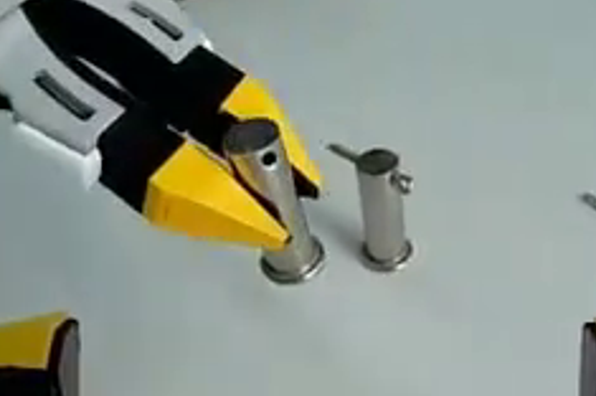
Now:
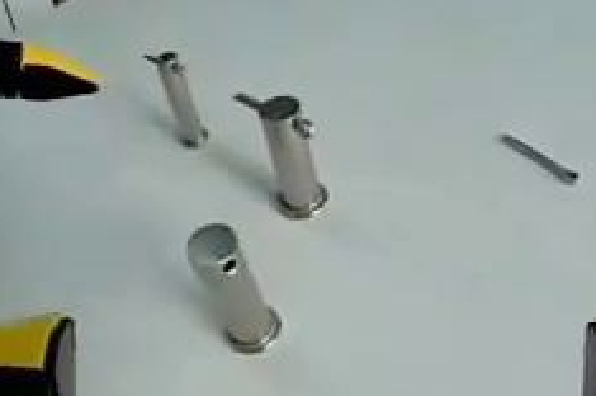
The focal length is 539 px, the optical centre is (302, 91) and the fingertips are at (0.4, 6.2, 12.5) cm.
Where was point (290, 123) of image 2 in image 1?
[387, 177]
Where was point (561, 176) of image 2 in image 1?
out of view
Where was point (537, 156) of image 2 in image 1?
out of view
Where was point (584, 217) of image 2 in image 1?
out of view
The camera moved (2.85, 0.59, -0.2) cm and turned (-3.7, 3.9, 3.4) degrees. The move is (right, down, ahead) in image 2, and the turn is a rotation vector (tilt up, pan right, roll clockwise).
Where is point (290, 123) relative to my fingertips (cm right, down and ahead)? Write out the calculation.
In image 1: (387, 177)
Lens distortion: small
Corrected for the turn = (387, 177) rotated by (3.7, -3.9, -3.4) degrees = (353, 137)
Disparity in x = 353 − 290 = 63 px
Pixels from centre = 353 − 302 = 51 px
Depth = (focal length × move right − pixels from centre × move ahead) / disparity = (539 × 2.85 − 51 × (-0.2)) / 63 = (1536.15 − (-10.2)) / 63 = 1546.35 / 63 = 24.5 cm
Right of the camera = (x − centre x) × depth / focal length = (290 − 302) × 24.5 / 539 = -0.5 cm
Down from the camera = (y − centre y) × depth / focal length = (123 − 91) × 24.5 / 539 = 1.5 cm
Offset = (right, down, depth) − fingertips = (-0.5, 1.5, 24.5) − (0.4, 6.2, 12.5) = (-0.9, -4.7, 12.0) cm
Between the fingers? no
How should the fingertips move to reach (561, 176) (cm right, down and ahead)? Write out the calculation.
In image 1: out of view, so can't triangulate
Depth by eye ≈ 26.1 cm
Right of the camera ≈ 13.8 cm
Down from the camera ≈ 4.5 cm
Offset = (right, down, depth) − fingertips = (13.8, 4.5, 26.1) − (0.4, 6.2, 12.5) = (13.4, -1.7, 13.6) cm
Between the fingers? no
